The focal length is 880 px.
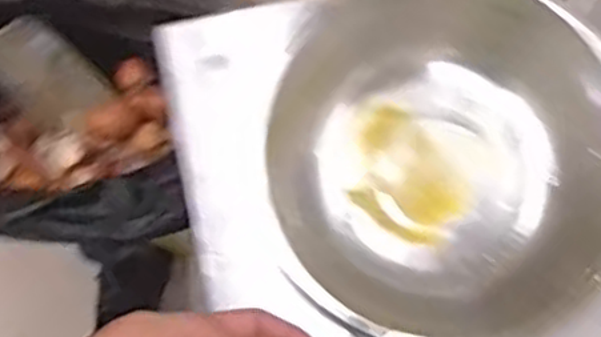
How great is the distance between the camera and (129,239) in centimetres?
86.7

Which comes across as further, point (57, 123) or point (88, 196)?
point (57, 123)

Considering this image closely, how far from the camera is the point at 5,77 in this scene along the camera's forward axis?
3.329 feet

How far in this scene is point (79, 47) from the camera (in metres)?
1.045

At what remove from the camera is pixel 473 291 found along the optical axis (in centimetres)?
53.0

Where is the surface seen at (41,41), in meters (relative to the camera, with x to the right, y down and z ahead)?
(-0.300, -0.147, 1.019)

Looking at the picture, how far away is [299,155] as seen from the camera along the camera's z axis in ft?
1.749

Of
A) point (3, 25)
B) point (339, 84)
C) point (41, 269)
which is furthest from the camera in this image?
point (3, 25)

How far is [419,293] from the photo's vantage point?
532 mm

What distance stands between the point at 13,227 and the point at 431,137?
0.485 meters

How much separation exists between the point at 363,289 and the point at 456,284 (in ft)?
0.184

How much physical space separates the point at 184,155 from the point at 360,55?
12.9 centimetres

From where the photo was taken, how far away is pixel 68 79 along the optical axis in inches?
41.59

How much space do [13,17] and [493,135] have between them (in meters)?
0.639

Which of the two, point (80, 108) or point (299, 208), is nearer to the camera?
point (299, 208)

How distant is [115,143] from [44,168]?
88 mm

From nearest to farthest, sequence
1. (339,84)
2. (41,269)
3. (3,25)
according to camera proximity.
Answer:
(339,84), (41,269), (3,25)

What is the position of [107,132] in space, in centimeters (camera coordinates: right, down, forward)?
(-23.3, -4.4, 106.6)

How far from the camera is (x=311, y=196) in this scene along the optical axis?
0.535 meters

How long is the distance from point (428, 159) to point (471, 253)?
6.3 cm

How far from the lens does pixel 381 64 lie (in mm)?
525

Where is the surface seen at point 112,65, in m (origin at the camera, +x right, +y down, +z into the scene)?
(-0.228, -0.125, 1.067)

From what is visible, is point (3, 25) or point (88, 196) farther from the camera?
point (3, 25)
